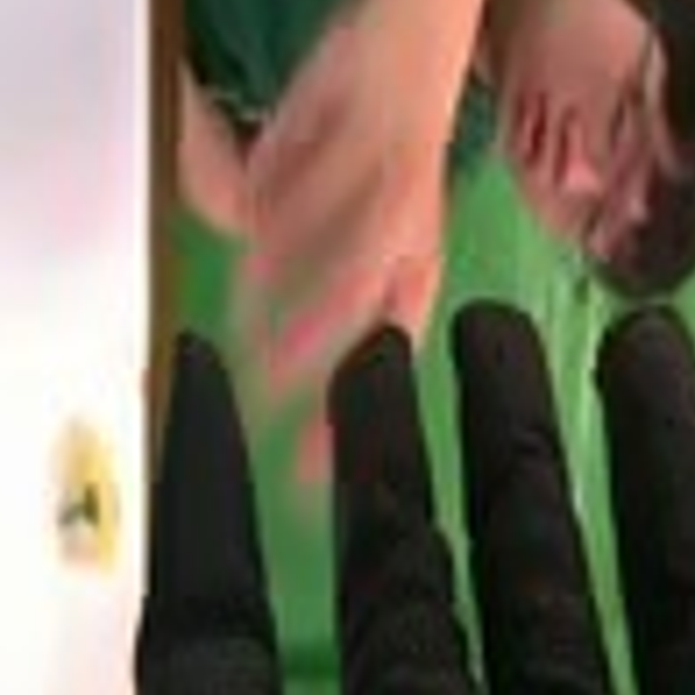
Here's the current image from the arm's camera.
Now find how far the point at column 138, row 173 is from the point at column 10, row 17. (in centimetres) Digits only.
13.1

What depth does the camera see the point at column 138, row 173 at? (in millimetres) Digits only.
477

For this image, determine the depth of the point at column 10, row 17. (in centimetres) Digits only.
34.9

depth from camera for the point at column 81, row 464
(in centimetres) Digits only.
40.7

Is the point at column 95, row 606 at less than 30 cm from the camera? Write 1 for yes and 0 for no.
0

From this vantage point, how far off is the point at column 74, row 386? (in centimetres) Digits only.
40.9

